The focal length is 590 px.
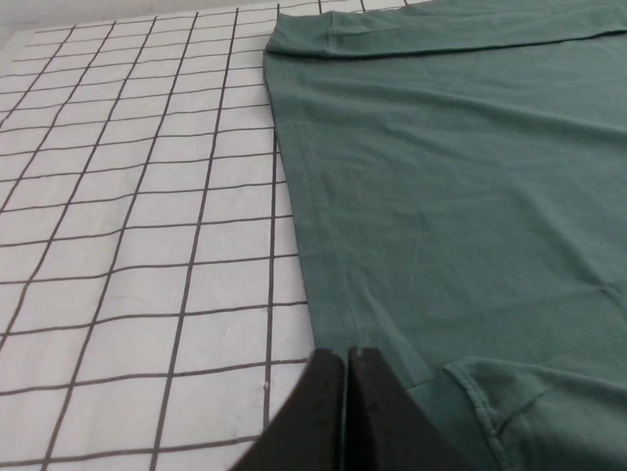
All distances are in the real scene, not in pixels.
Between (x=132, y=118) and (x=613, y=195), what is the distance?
1.260 ft

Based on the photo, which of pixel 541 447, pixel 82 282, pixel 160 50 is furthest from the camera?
pixel 160 50

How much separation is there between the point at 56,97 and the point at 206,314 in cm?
35.0

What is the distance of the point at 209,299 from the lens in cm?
33.3

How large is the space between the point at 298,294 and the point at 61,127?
308 millimetres

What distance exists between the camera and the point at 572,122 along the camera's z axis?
42.5cm

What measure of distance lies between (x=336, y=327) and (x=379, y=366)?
8.00 inches

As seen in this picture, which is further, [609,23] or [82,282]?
[609,23]

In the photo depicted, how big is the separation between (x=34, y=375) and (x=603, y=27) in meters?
0.538

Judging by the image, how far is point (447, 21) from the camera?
59.6cm

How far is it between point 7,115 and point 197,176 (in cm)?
23.2

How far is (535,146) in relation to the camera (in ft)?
1.359

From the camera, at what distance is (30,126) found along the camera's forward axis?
1.729 feet

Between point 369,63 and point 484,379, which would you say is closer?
point 484,379

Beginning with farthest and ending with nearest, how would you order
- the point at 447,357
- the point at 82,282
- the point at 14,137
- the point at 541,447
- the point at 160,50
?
the point at 160,50, the point at 14,137, the point at 82,282, the point at 447,357, the point at 541,447

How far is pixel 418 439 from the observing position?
80 mm

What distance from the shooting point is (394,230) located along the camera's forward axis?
1.184 feet

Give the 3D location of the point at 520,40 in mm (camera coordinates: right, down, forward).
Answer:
(190, -178, 539)

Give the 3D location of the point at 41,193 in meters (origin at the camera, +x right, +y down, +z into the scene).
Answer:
(-0.198, -0.030, 0.439)

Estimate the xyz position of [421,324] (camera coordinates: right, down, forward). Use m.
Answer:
(0.055, 0.045, 0.300)

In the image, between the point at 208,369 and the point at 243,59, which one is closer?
the point at 208,369

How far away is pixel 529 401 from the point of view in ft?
0.844

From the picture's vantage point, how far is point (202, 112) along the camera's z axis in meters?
0.516
